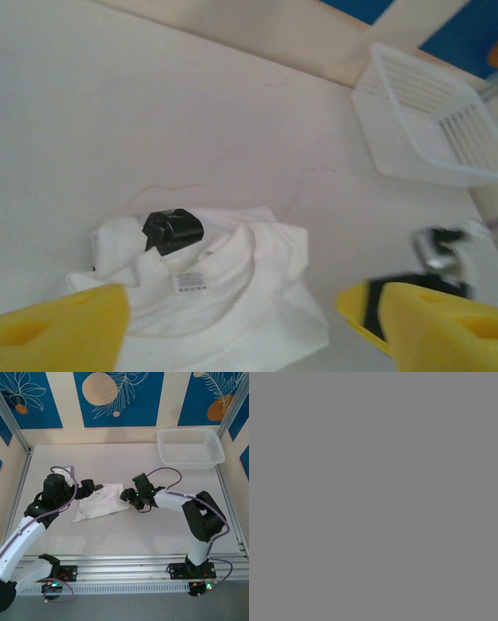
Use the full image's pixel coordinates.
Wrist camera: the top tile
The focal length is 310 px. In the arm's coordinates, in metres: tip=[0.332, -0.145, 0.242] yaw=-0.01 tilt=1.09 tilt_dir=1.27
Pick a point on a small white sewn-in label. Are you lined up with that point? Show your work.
Small white sewn-in label: pixel (188, 281)
Where the gripper would land if it went straight down: (141, 346)
Offset right in the image ≈ 0.029 m
Offset up in the image ≈ 0.050 m
Image right, in the arm's axes = (cos(yaw), sin(yaw)) = (cos(-0.01), sin(-0.01)) = (1.000, -0.010)
Image up, in the arm's axes = (-sin(yaw), cos(yaw)) = (0.010, 1.000)
Move = offset right * image right + offset up * image up = 0.029 * (1.000, -0.010) + 0.050 * (0.010, 1.000) = (0.030, 0.050) m
New position = tip + move = (0.332, -0.145) + (0.030, 0.050) = (0.362, -0.095) m
Length of the move = sqrt(0.030^2 + 0.050^2) = 0.058 m
Lined up (within 0.02 m)? 0.058 >= 0.02, so no
